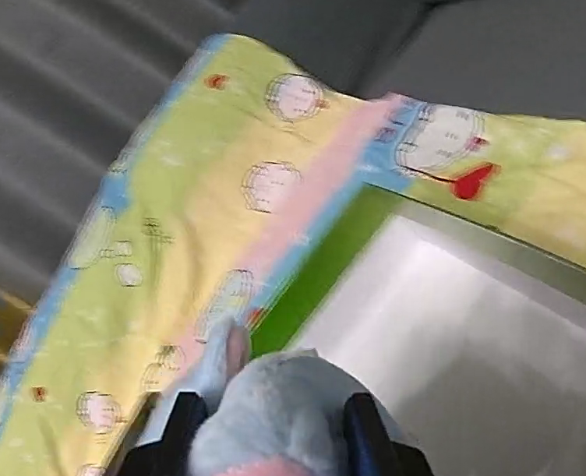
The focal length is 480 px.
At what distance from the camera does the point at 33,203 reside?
997 mm

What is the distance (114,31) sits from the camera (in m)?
0.990

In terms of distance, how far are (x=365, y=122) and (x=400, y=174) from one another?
5.65 inches

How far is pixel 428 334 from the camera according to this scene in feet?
0.945

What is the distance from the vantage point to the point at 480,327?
258mm

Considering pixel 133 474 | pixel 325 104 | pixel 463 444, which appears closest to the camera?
pixel 133 474

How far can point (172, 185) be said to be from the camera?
2.106 feet

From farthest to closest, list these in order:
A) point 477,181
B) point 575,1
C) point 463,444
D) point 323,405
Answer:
point 575,1, point 477,181, point 463,444, point 323,405

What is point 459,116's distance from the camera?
409mm

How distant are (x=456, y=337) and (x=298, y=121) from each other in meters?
0.439

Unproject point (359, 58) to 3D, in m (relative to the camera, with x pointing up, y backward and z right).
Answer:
(0.264, -0.662, 0.098)

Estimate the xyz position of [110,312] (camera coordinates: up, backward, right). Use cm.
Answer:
(-10.5, -66.1, -26.8)

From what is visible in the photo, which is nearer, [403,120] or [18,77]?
[403,120]

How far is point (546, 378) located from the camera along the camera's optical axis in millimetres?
203

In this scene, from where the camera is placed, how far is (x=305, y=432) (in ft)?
0.327

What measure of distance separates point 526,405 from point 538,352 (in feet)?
0.093

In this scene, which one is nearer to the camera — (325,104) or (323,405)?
(323,405)

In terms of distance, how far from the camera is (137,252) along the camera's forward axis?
2.178 ft

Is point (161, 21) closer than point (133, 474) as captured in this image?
No

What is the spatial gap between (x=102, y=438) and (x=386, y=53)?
73.9 centimetres

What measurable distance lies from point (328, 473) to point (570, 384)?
155 millimetres

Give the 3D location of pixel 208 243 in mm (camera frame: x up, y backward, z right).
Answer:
(-7, -643, -114)

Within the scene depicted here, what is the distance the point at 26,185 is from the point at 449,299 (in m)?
1.009
